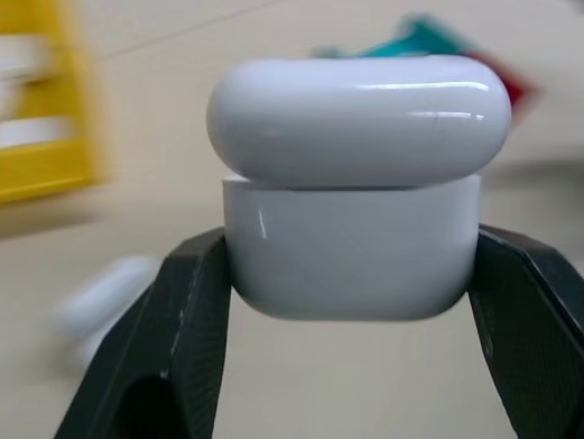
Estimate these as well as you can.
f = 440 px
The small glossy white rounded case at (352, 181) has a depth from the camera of 7.9 cm.
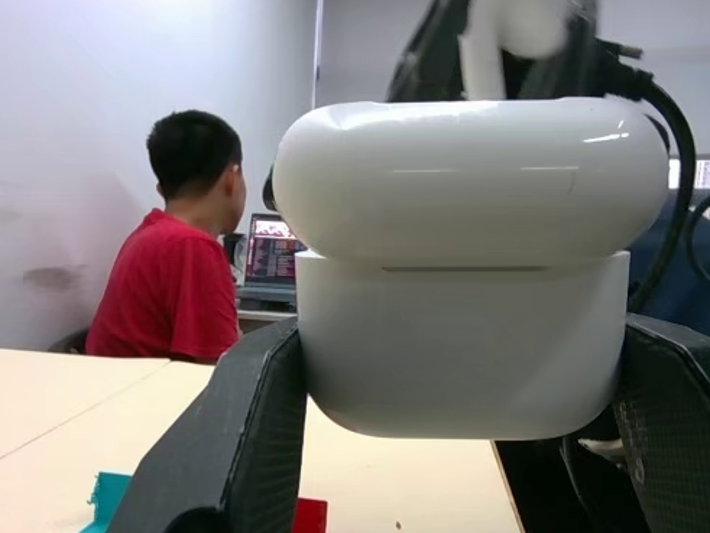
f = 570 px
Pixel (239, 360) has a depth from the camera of 8.2 cm.
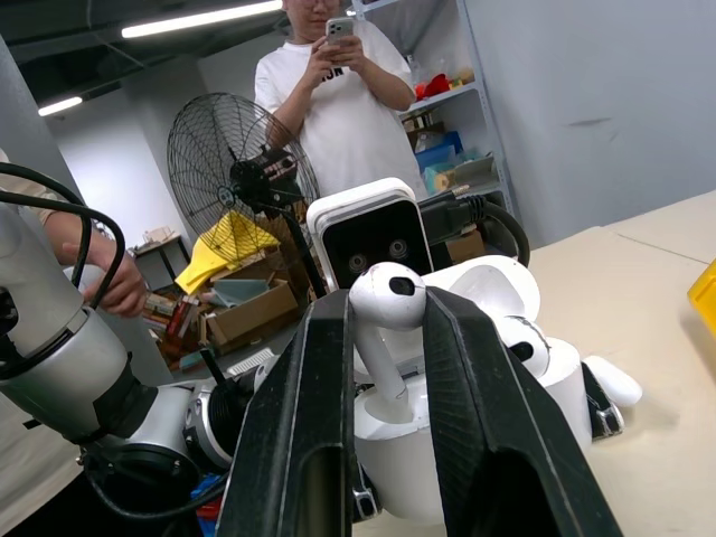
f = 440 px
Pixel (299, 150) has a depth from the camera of 122.2 cm.
